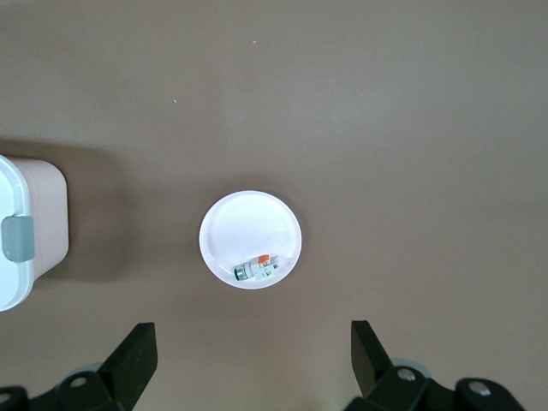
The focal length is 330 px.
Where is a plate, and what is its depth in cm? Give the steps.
Location: (250, 224)
Edge pixels: (199, 240), (300, 240)
Size in the image = 300 - 199 = 101 px
Real size: about 18.3 cm
Distance from the camera = focal length * real size / size in the image = 330 * 18.3 / 101 = 59.8 cm
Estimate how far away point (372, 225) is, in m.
0.606
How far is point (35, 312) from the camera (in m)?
0.651
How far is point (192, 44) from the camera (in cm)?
55.3
